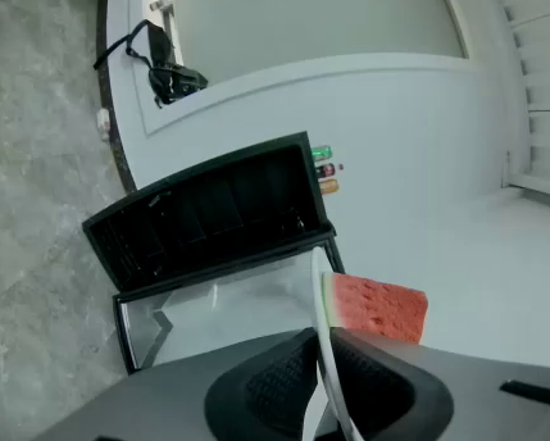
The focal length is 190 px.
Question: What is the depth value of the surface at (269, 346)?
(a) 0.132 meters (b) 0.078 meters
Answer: (b) 0.078 meters

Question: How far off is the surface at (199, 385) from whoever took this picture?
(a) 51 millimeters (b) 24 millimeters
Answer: (a) 51 millimeters

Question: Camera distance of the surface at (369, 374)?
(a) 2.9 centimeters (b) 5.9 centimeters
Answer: (b) 5.9 centimeters

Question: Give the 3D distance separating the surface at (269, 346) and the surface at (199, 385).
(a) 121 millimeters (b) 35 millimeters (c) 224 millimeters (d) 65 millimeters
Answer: (b) 35 millimeters

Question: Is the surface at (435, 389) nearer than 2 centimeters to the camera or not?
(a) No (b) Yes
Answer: (a) No

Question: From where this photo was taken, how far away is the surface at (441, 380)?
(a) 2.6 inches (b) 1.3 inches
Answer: (b) 1.3 inches

